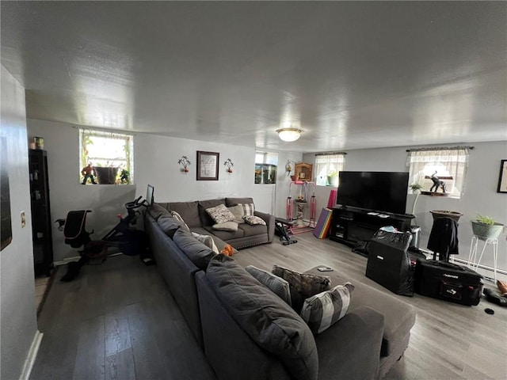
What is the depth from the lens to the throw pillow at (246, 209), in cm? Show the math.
Edge pixels: (237, 205), (254, 205)
True size parallel to the image plane ≈ 36.9 cm
Apparent size = 254 − 237 = 17 px
Focal length ≈ 210 px
Distance = focal length × true size / apparent size = 210 × 36.9 / 17 = 455.8 cm
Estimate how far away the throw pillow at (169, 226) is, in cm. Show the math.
Edge pixels: (158, 217), (176, 231)
True size parallel to the image plane ≈ 28.1 cm
Apparent size = √((176 − 158)² + (231 − 217)²) = 23 px
Distance = focal length × true size / apparent size = 210 × 28.1 / 23 = 256.6 cm
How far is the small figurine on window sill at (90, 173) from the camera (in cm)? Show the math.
Edge pixels: (91, 163), (91, 183)
True size parallel to the image plane ≈ 31.7 cm
Apparent size = 183 − 163 = 20 px
Distance = focal length × true size / apparent size = 210 × 31.7 / 20 = 332.9 cm
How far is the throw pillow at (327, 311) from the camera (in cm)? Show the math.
Edge pixels: (304, 320), (354, 286)
True size parallel to the image plane ≈ 34.8 cm
Apparent size = √((354 − 304)² + (320 − 286)²) = 60 px
Distance = focal length × true size / apparent size = 210 × 34.8 / 60 = 121.8 cm
